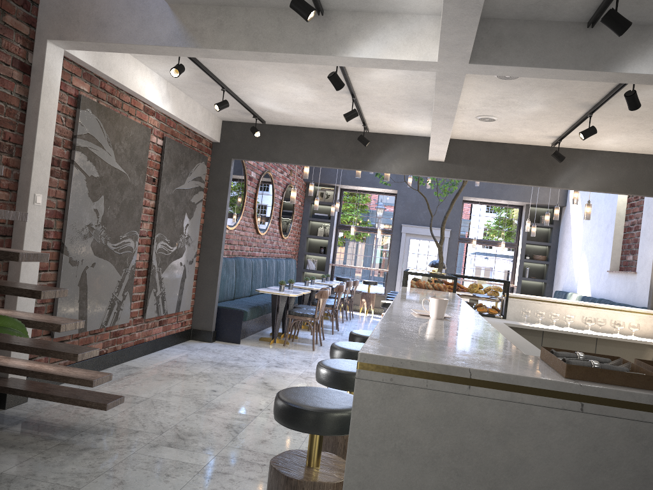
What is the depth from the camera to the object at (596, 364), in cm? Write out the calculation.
Edge pixels: (562, 358), (630, 367)
Actual size across the line of sight ≈ 18.9 cm
Size in pixels = √((630 - 562)² + (367 - 358)²) = 69 px
Focal length ≈ 570 px
Distance from the camera = focal length × actual size / size in pixels = 570 × 18.9 / 69 = 156.1 cm
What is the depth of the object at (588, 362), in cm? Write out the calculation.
Edge pixels: (565, 362), (623, 362)
Actual size across the line of sight ≈ 17.2 cm
Size in pixels = 623 - 565 = 58 px
Distance from the camera = focal length × actual size / size in pixels = 570 × 17.2 / 58 = 169.0 cm
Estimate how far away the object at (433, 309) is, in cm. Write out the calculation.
Edge pixels: (413, 312), (450, 316)
Actual size across the line of sight ≈ 18.0 cm
Size in pixels = √((450 - 413)² + (316 - 312)²) = 37 px
Distance from the camera = focal length × actual size / size in pixels = 570 × 18.0 / 37 = 277.3 cm
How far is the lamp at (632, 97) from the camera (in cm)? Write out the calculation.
Edge pixels: (633, 85), (640, 107)
Actual size across the line of sight ≈ 17.5 cm
Size in pixels = √((640 - 633)² + (107 - 85)²) = 23 px
Distance from the camera = focal length × actual size / size in pixels = 570 × 17.5 / 23 = 433.7 cm
